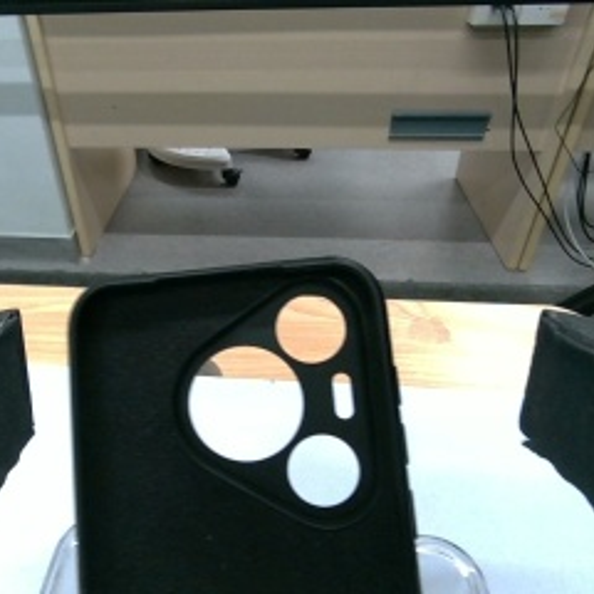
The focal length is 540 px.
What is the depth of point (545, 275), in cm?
138.1
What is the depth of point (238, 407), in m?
0.259
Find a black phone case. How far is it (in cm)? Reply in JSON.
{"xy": [196, 520], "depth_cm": 12.9}
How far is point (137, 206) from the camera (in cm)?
176.5
